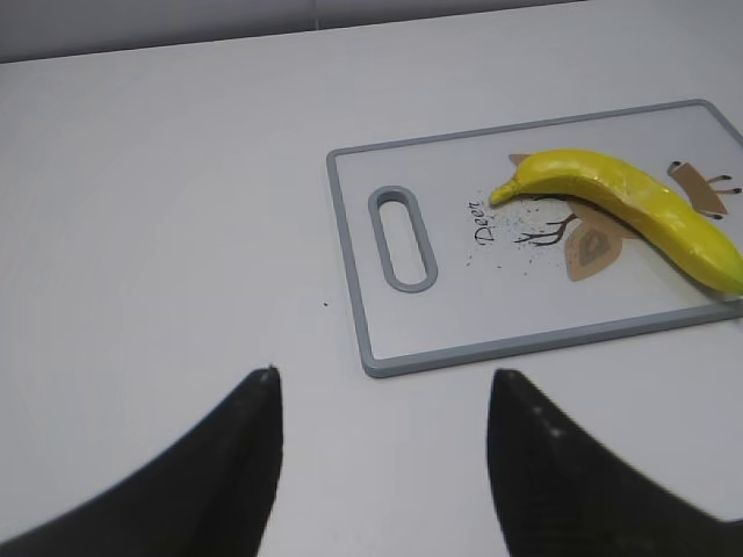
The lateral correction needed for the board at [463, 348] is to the right.
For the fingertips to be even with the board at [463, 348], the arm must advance 21.7 cm.
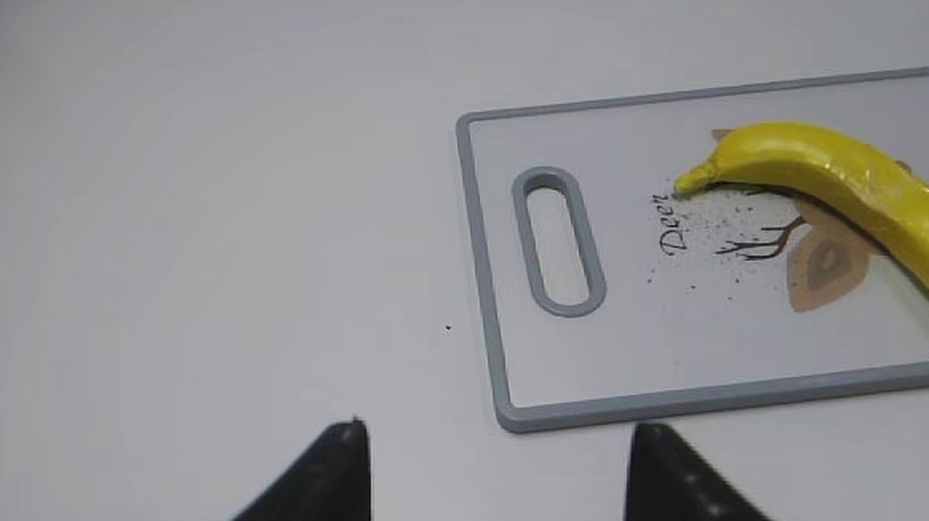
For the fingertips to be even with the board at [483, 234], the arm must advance 30.1 cm.
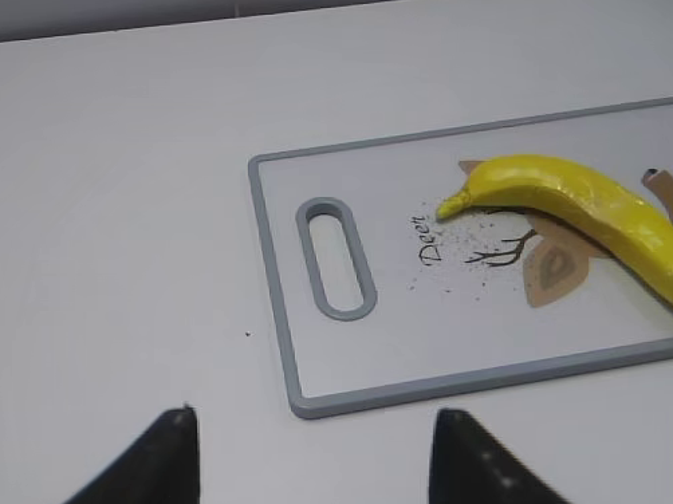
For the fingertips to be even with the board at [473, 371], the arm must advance 22.6 cm.
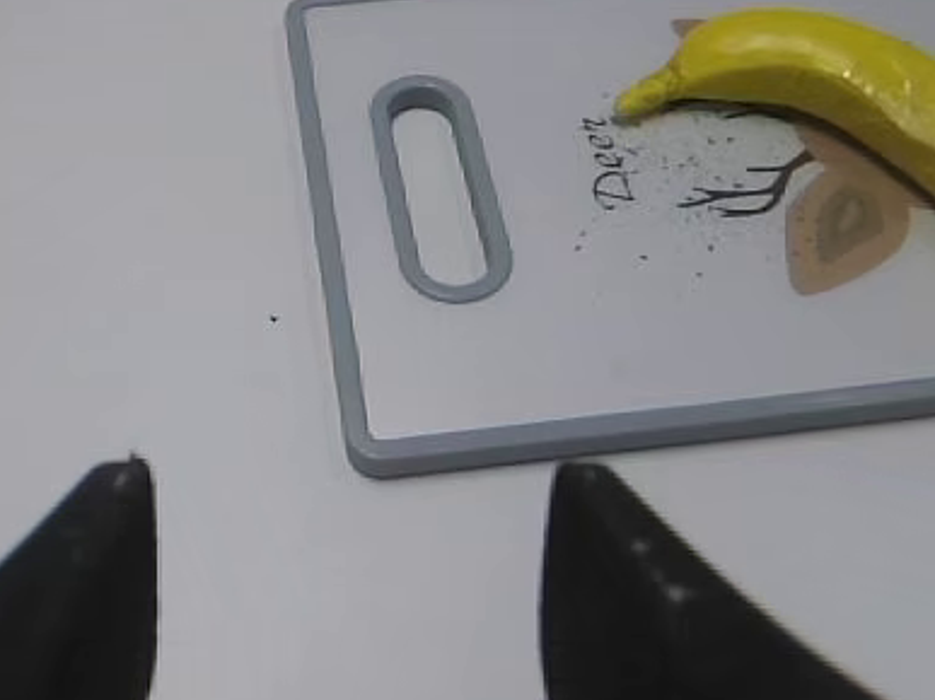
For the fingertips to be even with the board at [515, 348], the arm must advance 23.8 cm.
